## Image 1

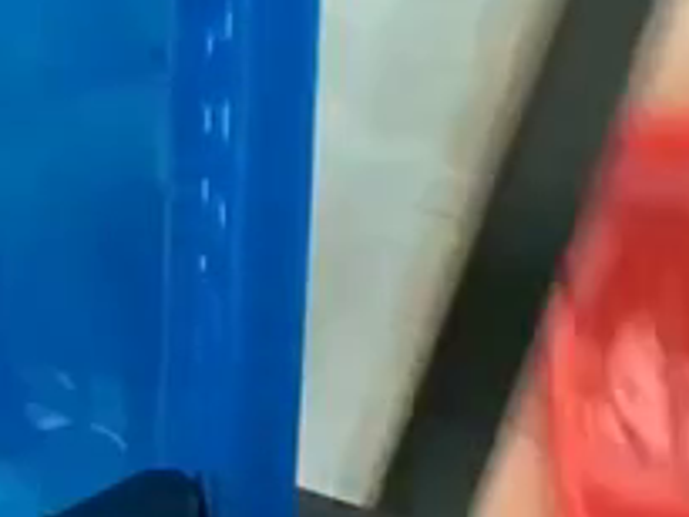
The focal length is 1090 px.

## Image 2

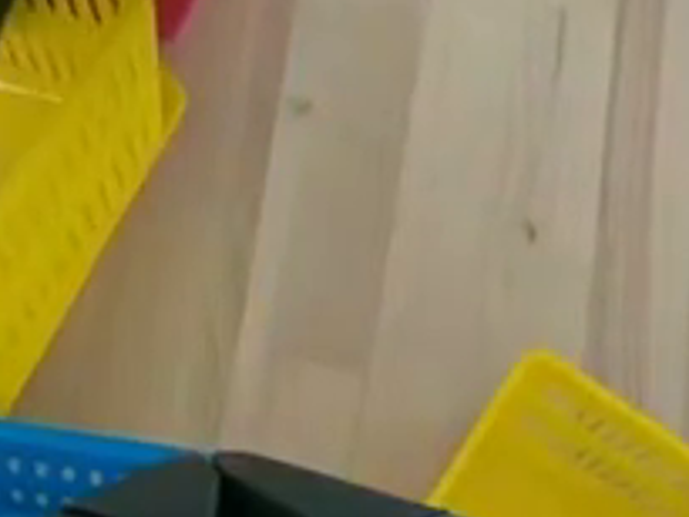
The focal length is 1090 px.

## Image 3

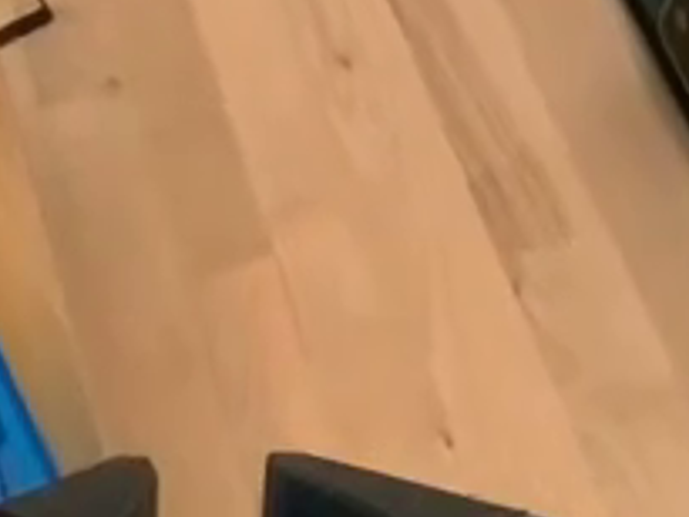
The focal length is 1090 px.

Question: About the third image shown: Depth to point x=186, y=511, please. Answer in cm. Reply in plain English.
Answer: 48.9 centimeters, roughly.

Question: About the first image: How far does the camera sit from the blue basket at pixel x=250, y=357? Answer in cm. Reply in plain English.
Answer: Somewhere near 7.8 centimeters.

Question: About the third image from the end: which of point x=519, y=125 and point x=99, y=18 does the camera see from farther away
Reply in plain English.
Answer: Point x=519, y=125, it's more distant.

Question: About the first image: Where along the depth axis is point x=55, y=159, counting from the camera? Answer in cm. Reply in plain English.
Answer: Looks like 19.7 centimeters.

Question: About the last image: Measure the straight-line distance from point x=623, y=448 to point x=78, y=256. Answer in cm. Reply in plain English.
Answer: Somewhere around 26.9 centimeters.

